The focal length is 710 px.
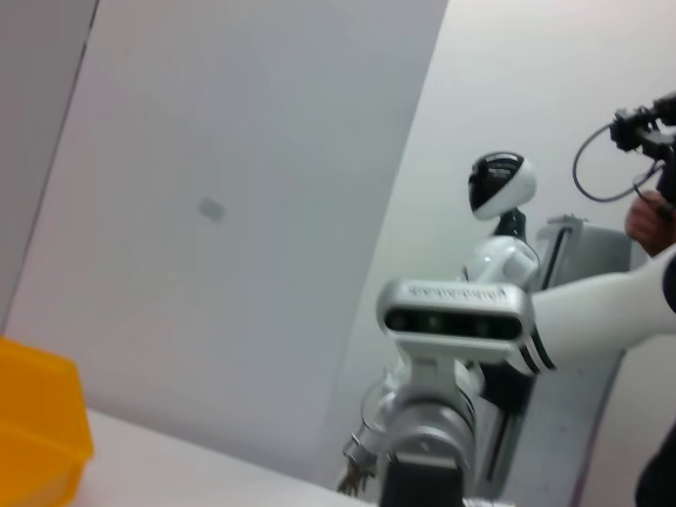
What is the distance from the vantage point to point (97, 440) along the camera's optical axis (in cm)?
73.3

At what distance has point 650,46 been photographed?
2489 mm

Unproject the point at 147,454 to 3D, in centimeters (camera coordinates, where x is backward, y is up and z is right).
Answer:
(-73.4, -20.8, -19.6)

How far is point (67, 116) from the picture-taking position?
0.850m

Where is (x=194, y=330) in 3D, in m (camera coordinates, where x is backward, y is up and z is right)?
(-0.846, -0.092, -0.171)

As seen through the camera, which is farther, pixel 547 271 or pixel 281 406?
pixel 547 271

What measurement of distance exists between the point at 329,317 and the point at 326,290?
32 mm

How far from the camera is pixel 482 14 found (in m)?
2.440

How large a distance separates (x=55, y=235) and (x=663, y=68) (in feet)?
7.433

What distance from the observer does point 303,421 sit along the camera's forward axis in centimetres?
84.4

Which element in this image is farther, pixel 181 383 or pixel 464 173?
pixel 464 173

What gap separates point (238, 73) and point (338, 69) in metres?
0.117

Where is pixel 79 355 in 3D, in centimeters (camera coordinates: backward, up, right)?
(-85.0, -12.2, -30.9)

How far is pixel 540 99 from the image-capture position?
2457mm

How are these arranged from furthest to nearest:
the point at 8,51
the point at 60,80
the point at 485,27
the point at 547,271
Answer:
the point at 485,27
the point at 547,271
the point at 60,80
the point at 8,51

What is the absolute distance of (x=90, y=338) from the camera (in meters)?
0.850

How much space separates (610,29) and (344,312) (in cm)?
204.8

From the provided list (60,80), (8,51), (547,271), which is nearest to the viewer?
(8,51)

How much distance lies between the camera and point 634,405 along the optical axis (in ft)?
8.606

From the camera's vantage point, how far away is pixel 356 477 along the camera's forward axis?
6.724 ft

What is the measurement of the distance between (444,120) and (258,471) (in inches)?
73.09

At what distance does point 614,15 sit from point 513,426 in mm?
1456

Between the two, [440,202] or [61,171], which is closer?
[61,171]
